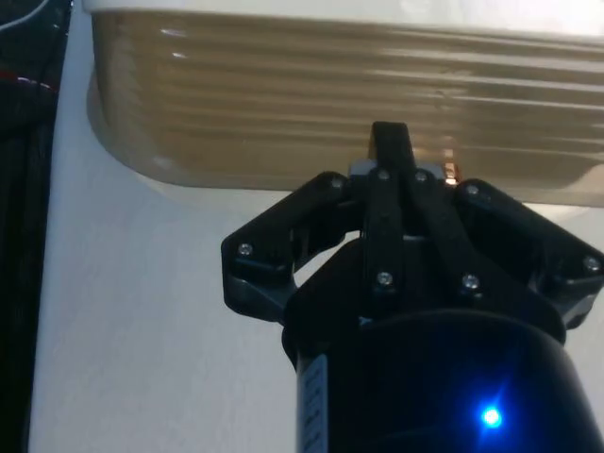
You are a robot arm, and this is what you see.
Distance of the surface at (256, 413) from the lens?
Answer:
Approximately 0.603 m.
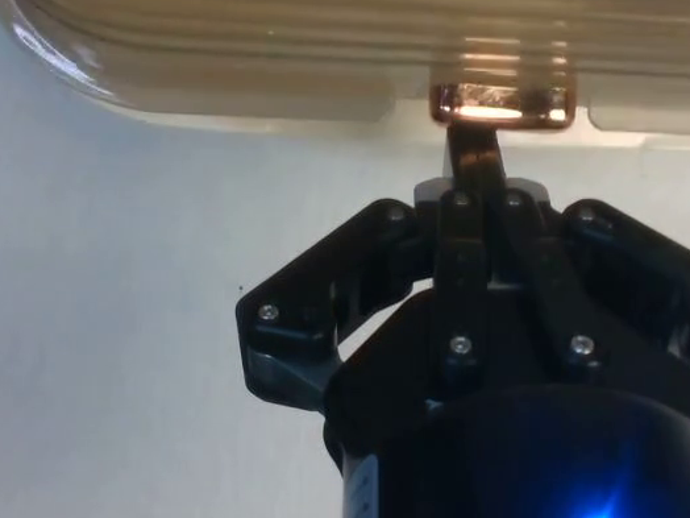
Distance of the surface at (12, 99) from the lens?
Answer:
Approximately 0.454 m.
